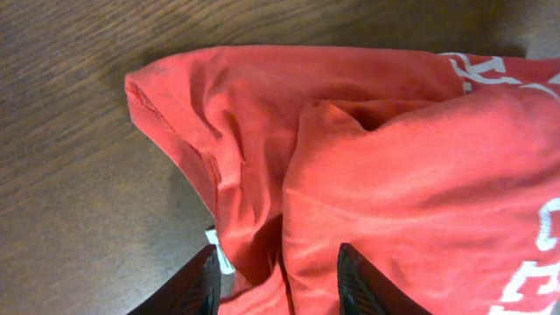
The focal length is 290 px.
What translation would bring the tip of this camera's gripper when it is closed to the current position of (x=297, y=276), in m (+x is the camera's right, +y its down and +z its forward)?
(0.009, 0.026, 0.048)

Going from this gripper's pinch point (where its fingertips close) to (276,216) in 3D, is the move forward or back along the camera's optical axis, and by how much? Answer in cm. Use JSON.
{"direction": "forward", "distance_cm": 4.7}

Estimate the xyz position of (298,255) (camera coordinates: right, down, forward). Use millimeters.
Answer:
(9, 48, 140)

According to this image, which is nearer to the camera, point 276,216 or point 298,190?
point 298,190

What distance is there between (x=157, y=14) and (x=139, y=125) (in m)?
0.059

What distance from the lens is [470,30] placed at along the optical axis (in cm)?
16.9

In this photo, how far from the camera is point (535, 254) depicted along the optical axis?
146 mm

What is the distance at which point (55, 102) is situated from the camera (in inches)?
5.98

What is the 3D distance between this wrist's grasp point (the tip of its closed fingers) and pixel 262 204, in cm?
4.6

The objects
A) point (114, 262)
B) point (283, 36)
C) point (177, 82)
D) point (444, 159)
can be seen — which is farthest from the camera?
point (114, 262)

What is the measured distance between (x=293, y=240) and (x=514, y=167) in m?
0.103

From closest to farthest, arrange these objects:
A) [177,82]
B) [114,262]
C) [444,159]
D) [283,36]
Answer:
[444,159] < [177,82] < [283,36] < [114,262]

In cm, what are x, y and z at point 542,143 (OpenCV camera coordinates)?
(11.4, -0.6, 12.2)

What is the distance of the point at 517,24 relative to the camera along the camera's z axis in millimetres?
172

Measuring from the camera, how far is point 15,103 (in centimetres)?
15.0

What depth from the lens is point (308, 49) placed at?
150mm

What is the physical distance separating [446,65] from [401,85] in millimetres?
30

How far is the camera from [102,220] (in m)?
0.171

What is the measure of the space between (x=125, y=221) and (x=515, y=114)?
208 millimetres

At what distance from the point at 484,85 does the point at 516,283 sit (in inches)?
4.37

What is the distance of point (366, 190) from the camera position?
11.6 centimetres

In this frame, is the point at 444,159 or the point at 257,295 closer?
the point at 444,159

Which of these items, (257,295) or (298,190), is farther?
(257,295)

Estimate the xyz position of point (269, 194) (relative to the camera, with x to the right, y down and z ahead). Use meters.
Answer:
(-0.005, 0.018, 0.139)

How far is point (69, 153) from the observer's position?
0.159 meters

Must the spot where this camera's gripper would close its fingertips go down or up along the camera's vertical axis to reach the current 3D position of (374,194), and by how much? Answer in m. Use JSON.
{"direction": "up", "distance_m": 0.019}
